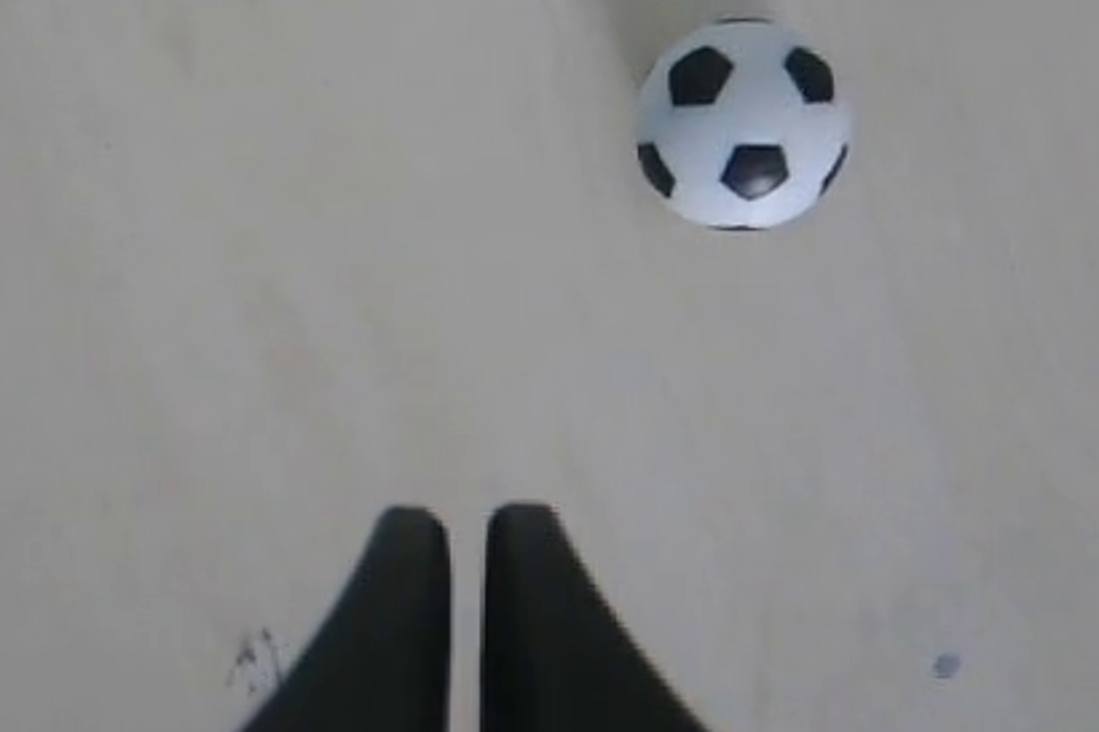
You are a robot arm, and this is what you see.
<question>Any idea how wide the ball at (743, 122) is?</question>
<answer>3.5 cm.</answer>
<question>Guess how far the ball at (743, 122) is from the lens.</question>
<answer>20.7 cm.</answer>
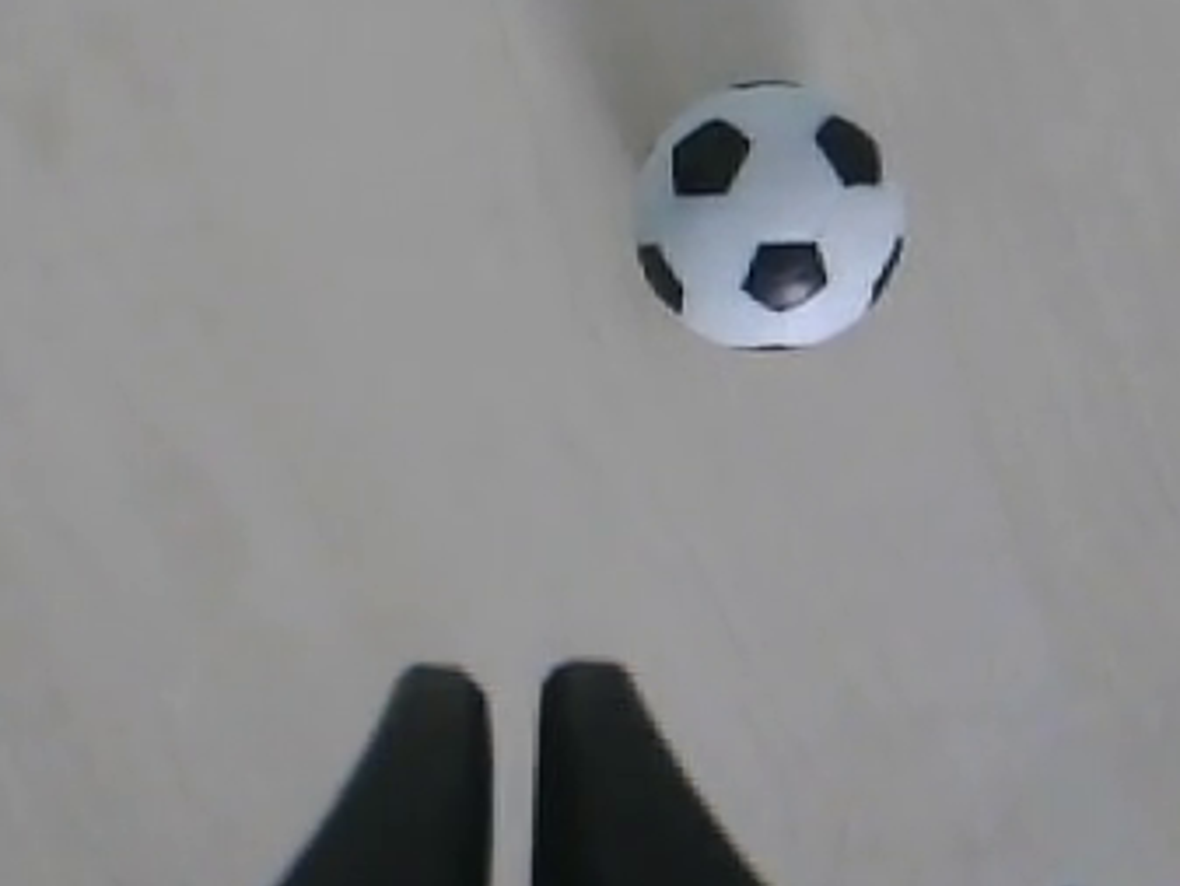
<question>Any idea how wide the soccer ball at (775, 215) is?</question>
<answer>3.4 cm.</answer>
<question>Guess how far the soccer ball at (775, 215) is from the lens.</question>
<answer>21.0 cm.</answer>
